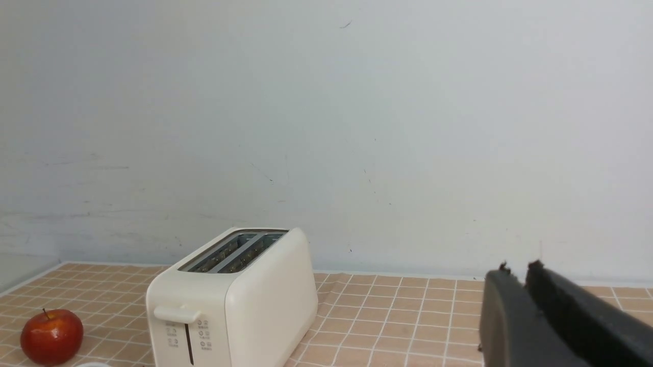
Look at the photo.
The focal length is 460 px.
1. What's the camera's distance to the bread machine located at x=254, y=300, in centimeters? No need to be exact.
Its depth is about 52 centimeters.
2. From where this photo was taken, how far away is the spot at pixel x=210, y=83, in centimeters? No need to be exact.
The depth is 86 centimeters.
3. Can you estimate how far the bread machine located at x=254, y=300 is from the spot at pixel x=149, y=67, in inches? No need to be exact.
My estimate is 23 inches.
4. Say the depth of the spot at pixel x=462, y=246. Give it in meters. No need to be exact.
I'd estimate 0.81 meters.
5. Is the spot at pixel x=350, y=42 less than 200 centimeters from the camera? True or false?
True
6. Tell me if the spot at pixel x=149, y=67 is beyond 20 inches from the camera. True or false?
True
